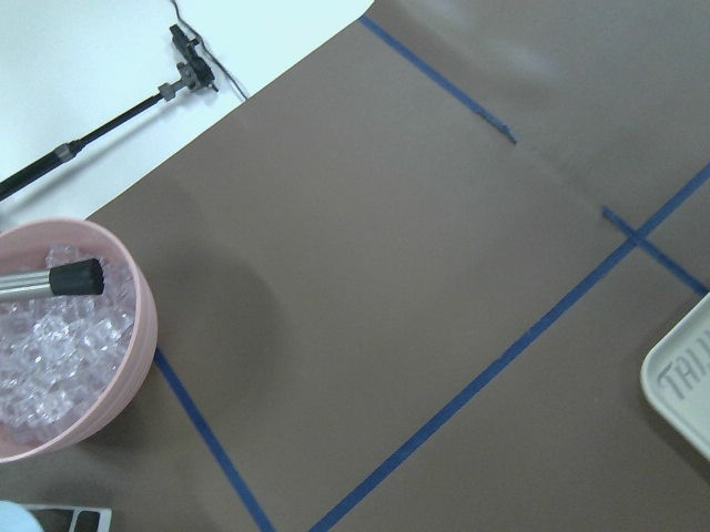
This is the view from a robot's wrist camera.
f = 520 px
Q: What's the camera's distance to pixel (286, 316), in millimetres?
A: 479
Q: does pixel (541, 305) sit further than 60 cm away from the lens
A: no
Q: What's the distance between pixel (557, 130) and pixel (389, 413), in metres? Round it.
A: 0.32
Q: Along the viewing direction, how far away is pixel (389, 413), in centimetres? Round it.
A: 44
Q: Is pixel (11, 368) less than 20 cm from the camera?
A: no
